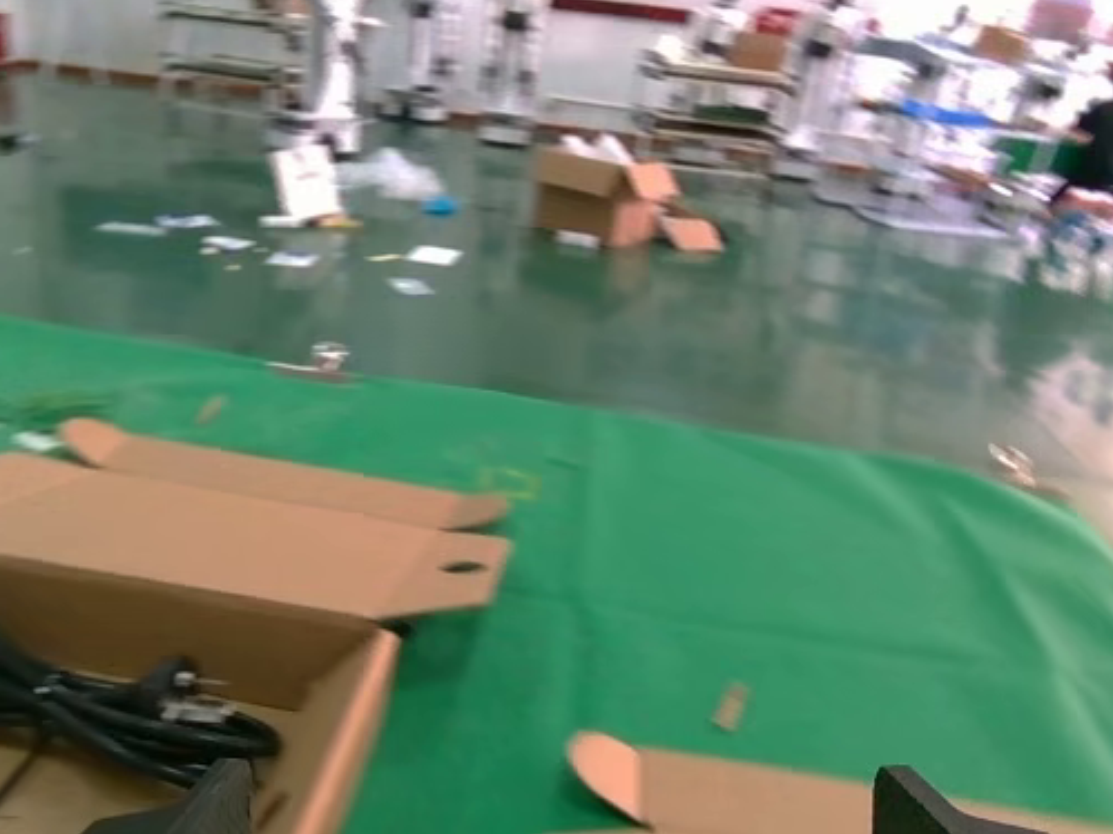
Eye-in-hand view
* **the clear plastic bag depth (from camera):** 190.2 inches
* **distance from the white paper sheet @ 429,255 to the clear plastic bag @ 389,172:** 47.7 inches
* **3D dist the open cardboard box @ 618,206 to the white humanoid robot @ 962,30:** 95.7 inches
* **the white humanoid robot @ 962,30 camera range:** 188.4 inches
